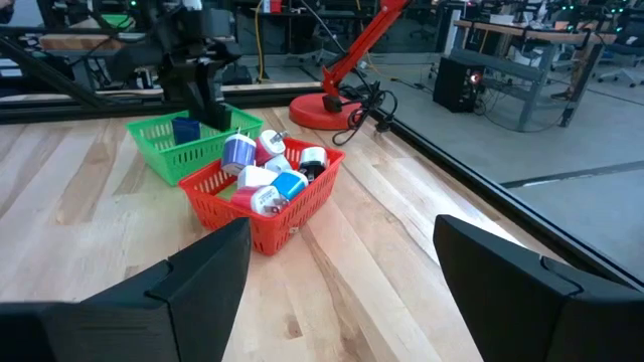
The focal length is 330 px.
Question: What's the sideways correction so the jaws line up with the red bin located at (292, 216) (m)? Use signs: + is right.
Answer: -0.038

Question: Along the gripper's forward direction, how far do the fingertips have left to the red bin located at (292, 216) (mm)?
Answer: 180

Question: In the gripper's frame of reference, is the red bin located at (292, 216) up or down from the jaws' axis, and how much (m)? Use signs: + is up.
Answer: -0.084

